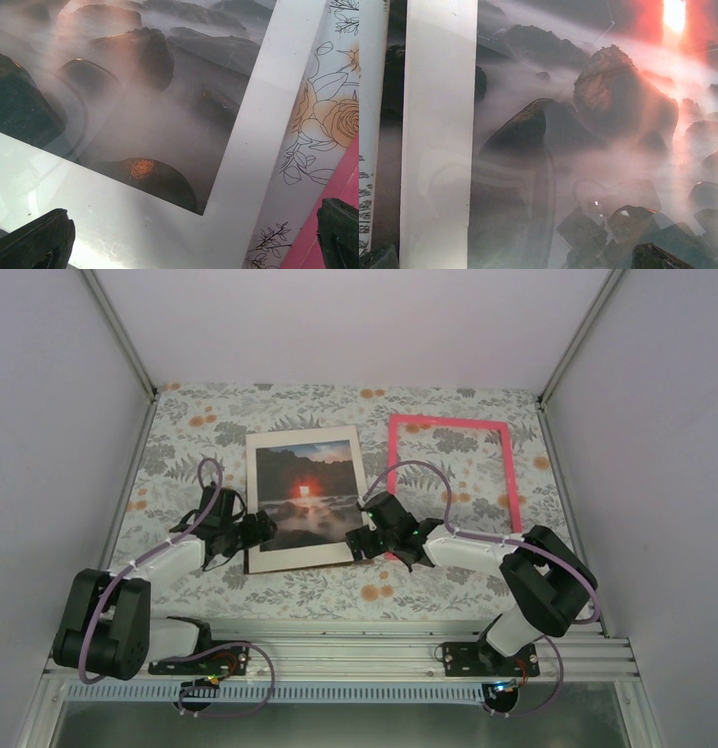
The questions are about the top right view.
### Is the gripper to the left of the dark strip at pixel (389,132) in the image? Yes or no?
No

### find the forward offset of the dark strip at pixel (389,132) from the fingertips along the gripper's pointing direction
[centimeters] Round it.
Around 2 cm

